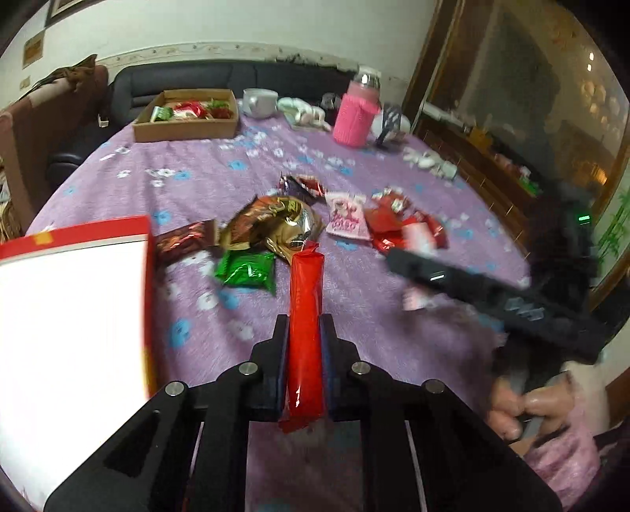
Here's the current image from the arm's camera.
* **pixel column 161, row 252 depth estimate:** 194 mm
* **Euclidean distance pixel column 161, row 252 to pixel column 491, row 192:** 1252 mm
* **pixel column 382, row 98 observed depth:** 1580 mm
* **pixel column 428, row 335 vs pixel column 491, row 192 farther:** pixel column 491, row 192
